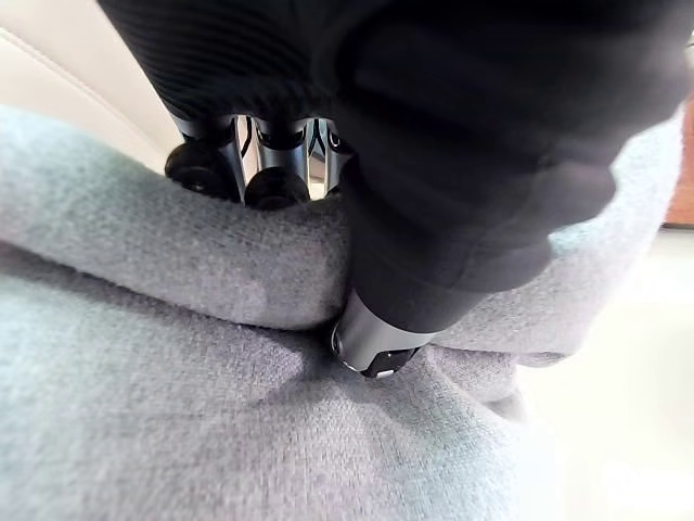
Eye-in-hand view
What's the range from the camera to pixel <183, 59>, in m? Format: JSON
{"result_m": 0.067}

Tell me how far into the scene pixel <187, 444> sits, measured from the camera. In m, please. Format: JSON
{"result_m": 0.069}

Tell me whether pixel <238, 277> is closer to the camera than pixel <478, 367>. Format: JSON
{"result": true}

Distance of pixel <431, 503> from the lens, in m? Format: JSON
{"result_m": 0.080}

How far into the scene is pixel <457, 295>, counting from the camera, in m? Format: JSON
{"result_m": 0.066}

